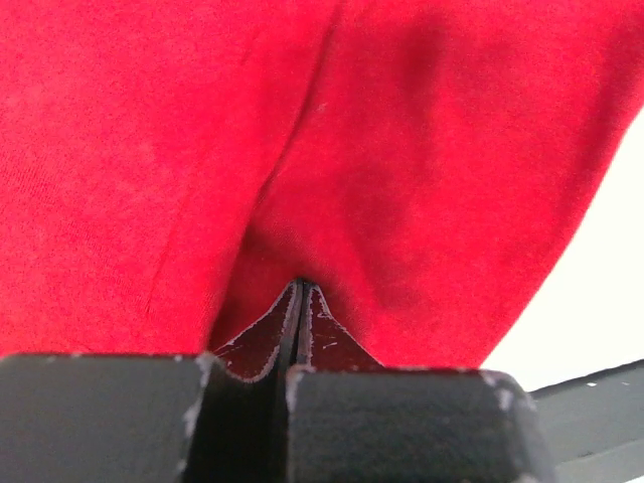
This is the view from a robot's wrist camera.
What's the depth of the surface at (199,308) in this frame?
[a] 274 millimetres
[b] 141 millimetres
[c] 72 millimetres
[d] 37 millimetres
=> [b]
What's the depth of the surface at (196,319) in this frame?
[a] 357 millimetres
[b] 142 millimetres
[c] 567 millimetres
[d] 225 millimetres
=> [b]
What's the depth of the surface at (250,277) in this frame?
[a] 59 millimetres
[b] 229 millimetres
[c] 93 millimetres
[d] 146 millimetres
=> [d]
What's the depth of the surface at (383,264) in this frame?
[a] 288 millimetres
[b] 152 millimetres
=> [b]
